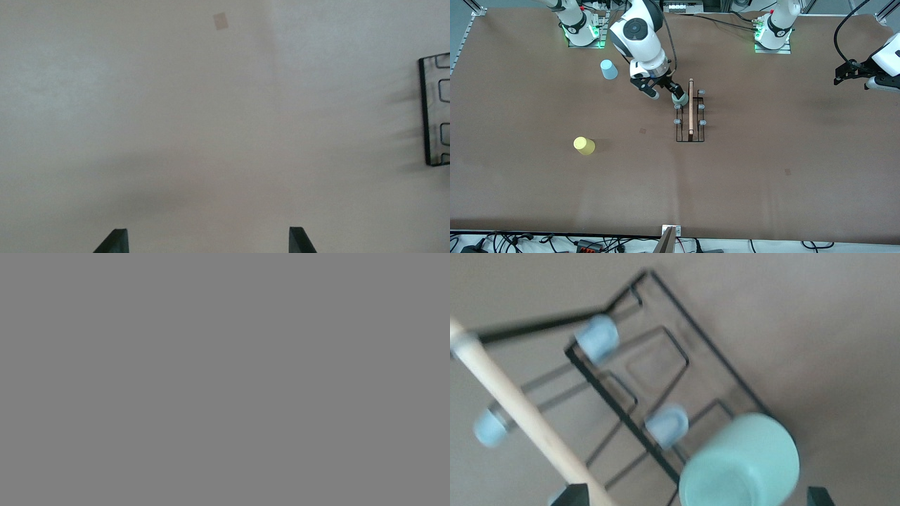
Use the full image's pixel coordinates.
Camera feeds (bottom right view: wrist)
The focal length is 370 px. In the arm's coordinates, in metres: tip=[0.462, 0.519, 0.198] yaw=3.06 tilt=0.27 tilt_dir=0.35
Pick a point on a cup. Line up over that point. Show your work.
Cup: pixel (743, 474)
Going straight down, the gripper lands at: (763, 374)
Gap right in the image ≈ 0.005 m (as if seen from straight overhead; perspective puts the point's pixel left of the landing spot)
Gap up in the image ≈ -0.032 m
Image right, in the arm's axes = (cos(yaw), sin(yaw)) = (cos(3.06), sin(3.06)) = (-0.997, 0.082)
Image up, in the arm's axes = (-sin(yaw), cos(yaw)) = (-0.082, -0.997)
Move = gap right × image right + gap up × image up = 0.005 × (-0.997, 0.082) + (-0.032) × (-0.082, -0.997) = (-0.002, 0.032) m
Target = tip + move = (0.462, 0.519) + (-0.002, 0.032) = (0.460, 0.551) m
Length of the move = √((-0.002)² + 0.032²) = 0.032 m
Lined up already (within 0.02 m)? 0.032 ≥ 0.02, so no
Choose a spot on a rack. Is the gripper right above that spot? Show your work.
Rack: pixel (655, 336)
Going straight down, the gripper lands at: (763, 374)
Gap right in the image ≈ -0.108 m
Gap up in the image ≈ 0.036 m
Image right, in the arm's axes = (cos(yaw), sin(yaw)) = (cos(3.06), sin(3.06)) = (-0.997, 0.082)
Image up, in the arm's axes = (-sin(yaw), cos(yaw)) = (-0.082, -0.997)
Move = gap right × image right + gap up × image up = -0.108 × (-0.997, 0.082) + 0.036 × (-0.082, -0.997) = (0.105, -0.045) m
Target = tip + move = (0.462, 0.519) + (0.105, -0.045) = (0.567, 0.474) m
Length of the move = √(0.105² + (-0.045)²) = 0.114 m
Lined up (within 0.02 m)? 0.114 ≥ 0.02, so no
